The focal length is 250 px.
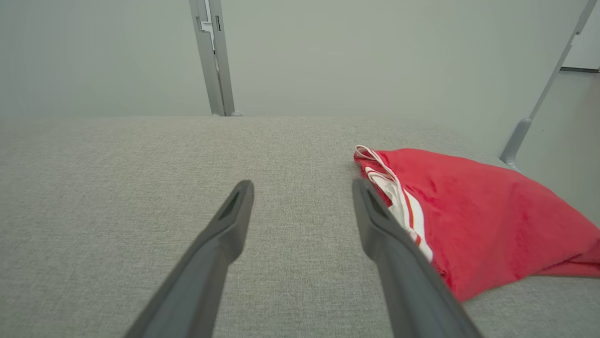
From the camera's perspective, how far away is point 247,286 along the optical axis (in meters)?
0.18

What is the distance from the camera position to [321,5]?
61.1cm

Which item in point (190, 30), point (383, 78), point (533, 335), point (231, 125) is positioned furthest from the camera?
point (383, 78)

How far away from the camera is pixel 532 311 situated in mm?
178

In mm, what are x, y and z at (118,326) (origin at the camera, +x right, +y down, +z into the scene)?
(-121, 105, 159)

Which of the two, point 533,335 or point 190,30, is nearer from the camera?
point 533,335

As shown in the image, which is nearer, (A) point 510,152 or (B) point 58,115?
(B) point 58,115

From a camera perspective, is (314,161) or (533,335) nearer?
(533,335)

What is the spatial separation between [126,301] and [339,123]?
14.23 inches

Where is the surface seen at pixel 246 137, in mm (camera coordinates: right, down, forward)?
(-79, -46, 362)

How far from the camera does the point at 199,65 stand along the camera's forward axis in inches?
26.76

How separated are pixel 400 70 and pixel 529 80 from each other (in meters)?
0.39

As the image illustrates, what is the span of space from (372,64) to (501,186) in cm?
55.5

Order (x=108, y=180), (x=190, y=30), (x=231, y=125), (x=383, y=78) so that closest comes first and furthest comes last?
1. (x=108, y=180)
2. (x=231, y=125)
3. (x=190, y=30)
4. (x=383, y=78)

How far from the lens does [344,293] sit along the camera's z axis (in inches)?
7.18

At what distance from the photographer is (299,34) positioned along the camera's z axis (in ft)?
2.13

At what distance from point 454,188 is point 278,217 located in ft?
0.55

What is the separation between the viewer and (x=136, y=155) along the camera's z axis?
31.1 centimetres

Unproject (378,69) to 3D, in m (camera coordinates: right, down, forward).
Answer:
(0.223, -0.280, 0.701)

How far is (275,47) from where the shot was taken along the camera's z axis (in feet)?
2.19

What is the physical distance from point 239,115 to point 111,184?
0.55 metres

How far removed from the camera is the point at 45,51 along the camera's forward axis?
25.11 inches

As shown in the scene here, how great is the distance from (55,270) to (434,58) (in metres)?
0.85
